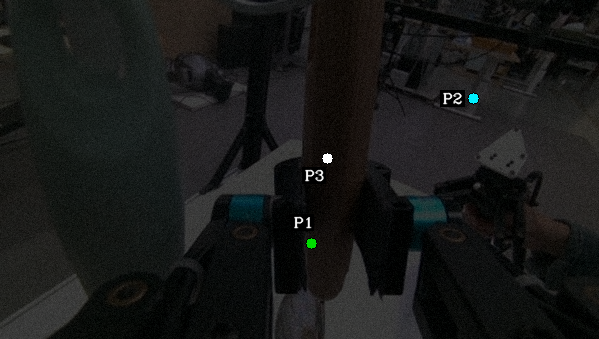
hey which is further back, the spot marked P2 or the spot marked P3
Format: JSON {"result": "spot marked P2"}
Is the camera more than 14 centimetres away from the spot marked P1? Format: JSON {"result": false}
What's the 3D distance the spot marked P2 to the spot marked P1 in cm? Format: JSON {"result_cm": 389}
